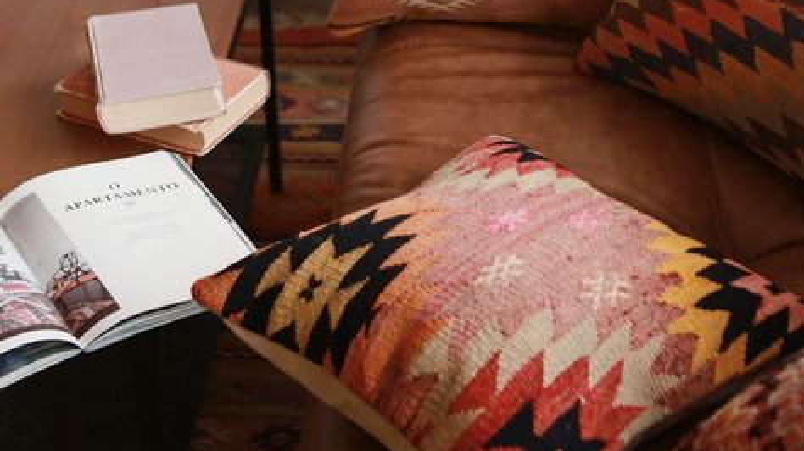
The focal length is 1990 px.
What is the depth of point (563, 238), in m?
2.005
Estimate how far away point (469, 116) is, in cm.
242.6
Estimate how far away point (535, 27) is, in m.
2.647
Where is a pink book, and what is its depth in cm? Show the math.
Location: (153, 68)
Opposite edges: (87, 39), (224, 102)
Span in the image = sqrt((224 - 87)**2 + (102 - 39)**2) = 151 px
Real span ~ 17.9 cm
Depth = focal length * real span / span in the image = 1990 * 17.9 / 151 = 235.9 cm
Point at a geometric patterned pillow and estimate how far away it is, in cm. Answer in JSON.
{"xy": [509, 326], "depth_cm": 189.3}
